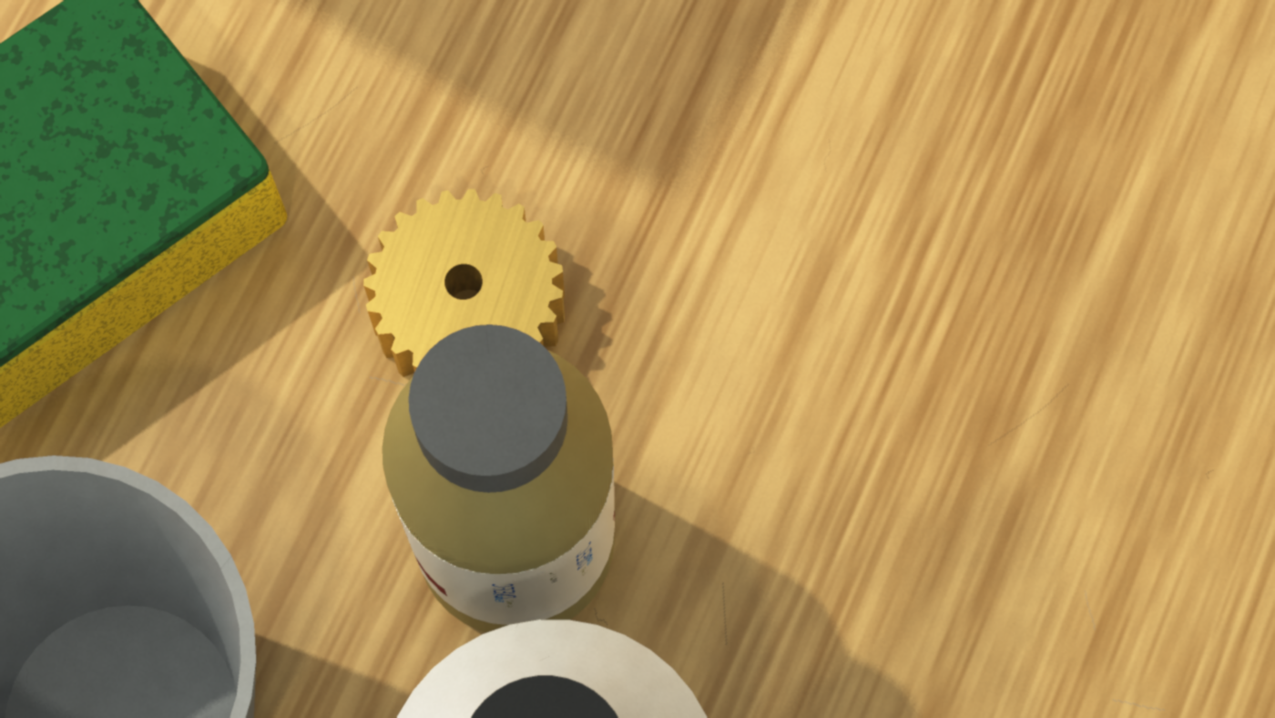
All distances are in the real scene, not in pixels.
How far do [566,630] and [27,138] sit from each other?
19.2 cm

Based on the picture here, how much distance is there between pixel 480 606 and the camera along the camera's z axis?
19.88 inches

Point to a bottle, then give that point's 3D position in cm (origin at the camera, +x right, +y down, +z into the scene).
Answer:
(503, 478), at (-2.5, 2.3, 43.0)

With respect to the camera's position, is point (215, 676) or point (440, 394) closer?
point (440, 394)

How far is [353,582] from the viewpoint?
1.770 feet

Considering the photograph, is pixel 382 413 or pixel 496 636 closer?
pixel 496 636

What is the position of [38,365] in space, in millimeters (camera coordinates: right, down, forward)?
(-141, 2, 535)

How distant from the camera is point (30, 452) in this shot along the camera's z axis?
1.800 ft

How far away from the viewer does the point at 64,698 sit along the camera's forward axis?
1.729ft

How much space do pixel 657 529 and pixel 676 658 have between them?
3.1 centimetres

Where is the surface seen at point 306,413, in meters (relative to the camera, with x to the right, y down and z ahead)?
(-0.081, 0.013, 0.552)

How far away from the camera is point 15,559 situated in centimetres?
49.6

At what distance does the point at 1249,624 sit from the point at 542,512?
0.619 ft

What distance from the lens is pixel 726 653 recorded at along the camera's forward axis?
1.755 ft

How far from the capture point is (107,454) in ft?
1.800

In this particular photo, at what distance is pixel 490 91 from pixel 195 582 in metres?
0.154

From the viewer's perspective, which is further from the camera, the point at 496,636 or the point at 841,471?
the point at 841,471

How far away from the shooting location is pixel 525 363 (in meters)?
0.433
